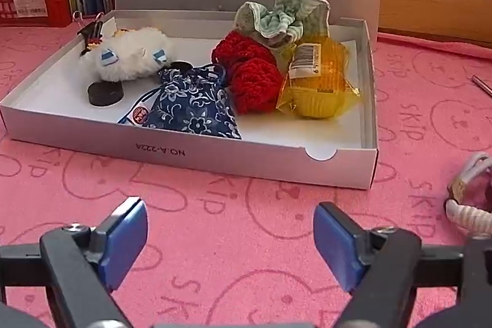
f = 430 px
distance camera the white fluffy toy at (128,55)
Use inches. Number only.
14.7
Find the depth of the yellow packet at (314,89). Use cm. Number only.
32.3
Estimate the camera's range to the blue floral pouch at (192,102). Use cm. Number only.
31.7
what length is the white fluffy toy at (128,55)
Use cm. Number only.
8.4
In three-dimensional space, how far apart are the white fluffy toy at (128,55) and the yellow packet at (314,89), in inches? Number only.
6.6
